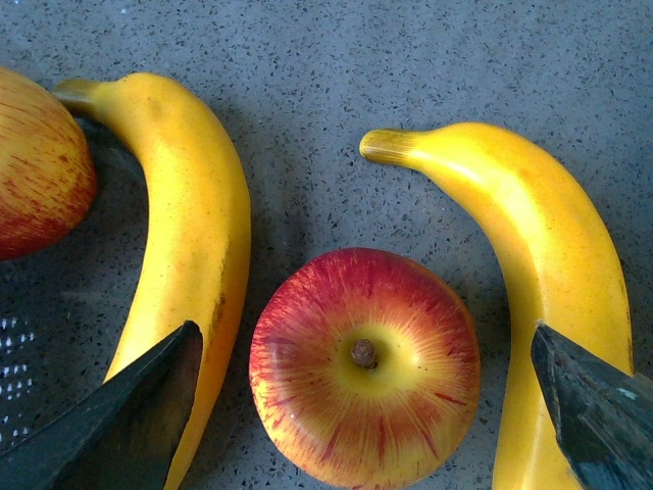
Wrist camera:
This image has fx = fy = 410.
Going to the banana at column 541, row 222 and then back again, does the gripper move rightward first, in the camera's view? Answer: Yes
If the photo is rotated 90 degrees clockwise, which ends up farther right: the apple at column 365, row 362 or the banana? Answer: The banana
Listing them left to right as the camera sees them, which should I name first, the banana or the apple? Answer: The apple
